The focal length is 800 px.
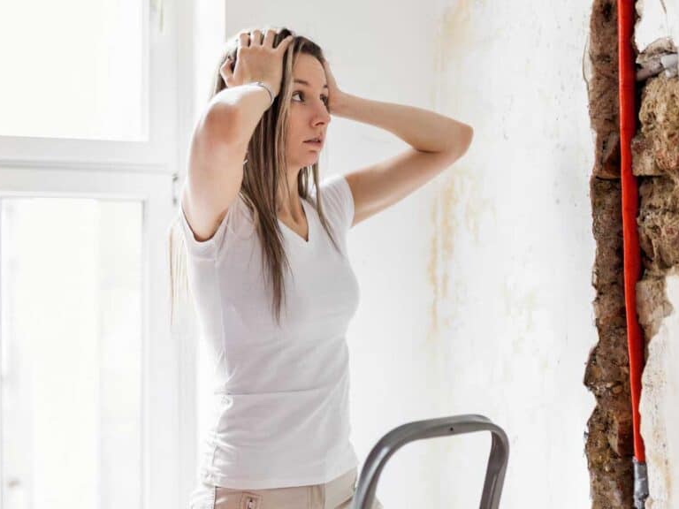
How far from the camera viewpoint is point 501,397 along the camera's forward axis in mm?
1675

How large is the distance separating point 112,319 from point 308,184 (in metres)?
0.81

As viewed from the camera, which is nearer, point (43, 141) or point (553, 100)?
point (553, 100)

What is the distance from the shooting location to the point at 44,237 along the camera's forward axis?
2071 millimetres

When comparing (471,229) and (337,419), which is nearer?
(337,419)

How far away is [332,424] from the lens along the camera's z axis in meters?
1.42

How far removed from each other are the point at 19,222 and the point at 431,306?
1059 mm

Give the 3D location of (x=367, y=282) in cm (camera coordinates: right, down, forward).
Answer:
(7, 7, 199)

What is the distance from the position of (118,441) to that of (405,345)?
802 mm

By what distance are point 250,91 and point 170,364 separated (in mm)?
1056

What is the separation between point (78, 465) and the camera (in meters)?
2.10

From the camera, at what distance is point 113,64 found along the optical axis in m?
2.17

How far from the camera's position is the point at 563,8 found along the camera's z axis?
4.72 ft

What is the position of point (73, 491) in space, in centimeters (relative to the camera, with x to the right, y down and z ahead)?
(-69, 62, 210)

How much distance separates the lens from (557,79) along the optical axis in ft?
4.80

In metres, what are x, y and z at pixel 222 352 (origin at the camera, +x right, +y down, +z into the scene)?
(-0.20, 0.17, 1.38)

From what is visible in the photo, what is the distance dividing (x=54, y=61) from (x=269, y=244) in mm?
1091

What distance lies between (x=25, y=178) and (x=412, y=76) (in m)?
1.00

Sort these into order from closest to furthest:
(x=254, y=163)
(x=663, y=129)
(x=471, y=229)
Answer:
(x=663, y=129)
(x=254, y=163)
(x=471, y=229)

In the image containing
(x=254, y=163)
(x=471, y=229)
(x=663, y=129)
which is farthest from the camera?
(x=471, y=229)

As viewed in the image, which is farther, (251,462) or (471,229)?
(471,229)

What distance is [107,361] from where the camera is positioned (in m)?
2.12

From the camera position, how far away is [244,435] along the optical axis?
1.35m
